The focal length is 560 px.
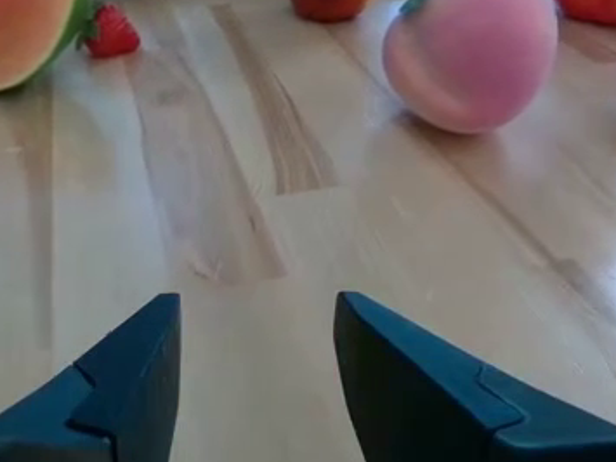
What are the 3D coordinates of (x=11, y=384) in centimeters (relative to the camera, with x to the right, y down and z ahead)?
(-9.3, 4.8, 16.8)

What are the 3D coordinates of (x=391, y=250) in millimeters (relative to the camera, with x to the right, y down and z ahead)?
(32, 8, 231)

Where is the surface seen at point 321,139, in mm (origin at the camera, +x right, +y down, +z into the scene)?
(6, -45, 290)

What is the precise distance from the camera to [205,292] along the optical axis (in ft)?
0.672

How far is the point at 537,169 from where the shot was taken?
0.282 meters

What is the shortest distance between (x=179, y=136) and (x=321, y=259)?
0.358 feet

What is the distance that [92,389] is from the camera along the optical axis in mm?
66

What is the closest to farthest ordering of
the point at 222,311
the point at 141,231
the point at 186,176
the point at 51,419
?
the point at 51,419 < the point at 222,311 < the point at 141,231 < the point at 186,176

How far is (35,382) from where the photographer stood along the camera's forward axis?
0.555 feet

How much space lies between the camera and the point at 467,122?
0.280m

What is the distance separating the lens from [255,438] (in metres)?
0.164

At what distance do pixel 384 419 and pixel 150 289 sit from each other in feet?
0.438

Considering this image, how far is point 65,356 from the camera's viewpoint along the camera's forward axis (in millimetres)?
178

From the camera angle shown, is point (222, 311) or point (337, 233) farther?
point (337, 233)

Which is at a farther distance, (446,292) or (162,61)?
(162,61)

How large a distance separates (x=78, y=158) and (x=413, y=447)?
22.9 centimetres

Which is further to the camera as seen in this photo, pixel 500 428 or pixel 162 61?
pixel 162 61

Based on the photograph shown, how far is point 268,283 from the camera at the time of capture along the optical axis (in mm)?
212

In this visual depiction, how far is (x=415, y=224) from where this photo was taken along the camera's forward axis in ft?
0.803

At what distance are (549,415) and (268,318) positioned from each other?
13.7 cm

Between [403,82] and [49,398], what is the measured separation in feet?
0.826

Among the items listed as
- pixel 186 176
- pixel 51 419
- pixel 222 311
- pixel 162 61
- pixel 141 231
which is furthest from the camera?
pixel 162 61

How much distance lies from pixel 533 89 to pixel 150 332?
9.54 inches
